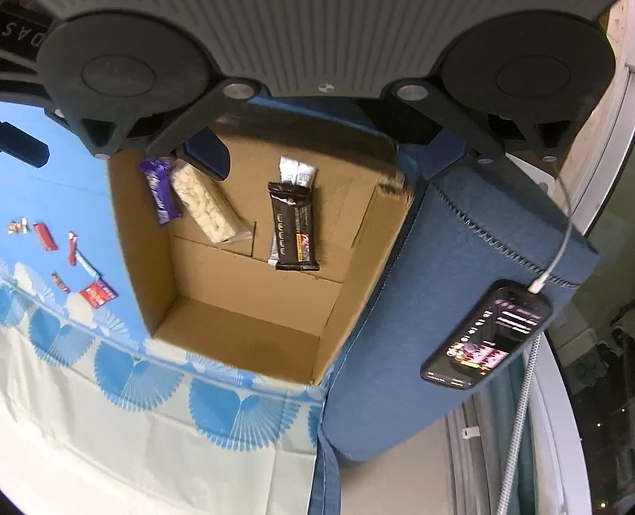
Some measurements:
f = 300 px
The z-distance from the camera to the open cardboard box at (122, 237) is twenty-eight centimetres.
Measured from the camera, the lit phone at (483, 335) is twenty-five centimetres away.
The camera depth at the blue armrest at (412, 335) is thirty-one centimetres.
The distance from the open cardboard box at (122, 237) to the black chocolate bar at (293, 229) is twenty centimetres.
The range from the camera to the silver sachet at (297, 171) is thirty-one centimetres.
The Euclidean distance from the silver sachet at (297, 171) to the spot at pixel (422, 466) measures ninety-eight centimetres.
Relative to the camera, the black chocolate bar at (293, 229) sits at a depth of thirty-four centimetres.
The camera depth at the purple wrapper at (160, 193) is thirty-one centimetres.
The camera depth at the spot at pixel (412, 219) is thirty-one centimetres.
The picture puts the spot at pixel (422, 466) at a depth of seventy-four centimetres.
